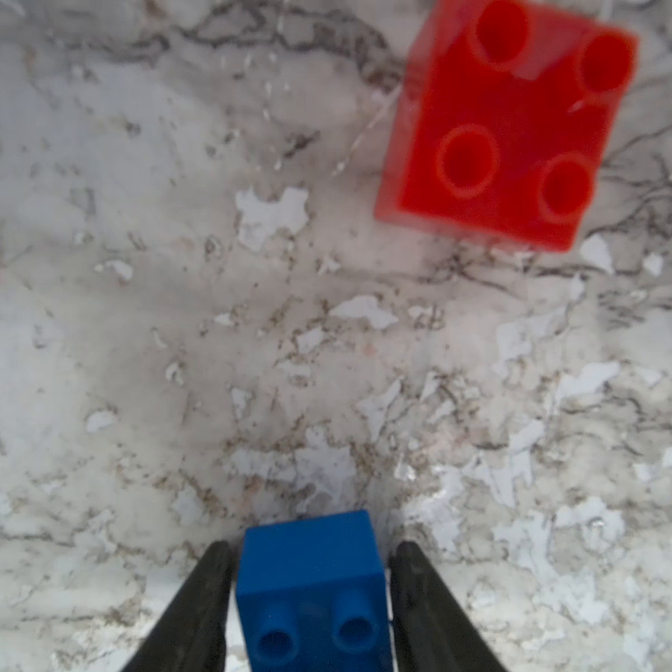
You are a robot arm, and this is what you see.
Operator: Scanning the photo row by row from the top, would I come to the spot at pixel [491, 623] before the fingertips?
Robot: No.
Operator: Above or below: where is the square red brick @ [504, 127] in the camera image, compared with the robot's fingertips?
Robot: Above.
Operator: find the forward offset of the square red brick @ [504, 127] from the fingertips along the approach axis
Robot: 0.5 centimeters.
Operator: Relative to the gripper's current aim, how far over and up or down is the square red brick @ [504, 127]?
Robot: Right: 3.1 centimeters; up: 9.0 centimeters.
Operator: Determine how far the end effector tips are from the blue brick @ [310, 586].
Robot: 2.0 centimeters.
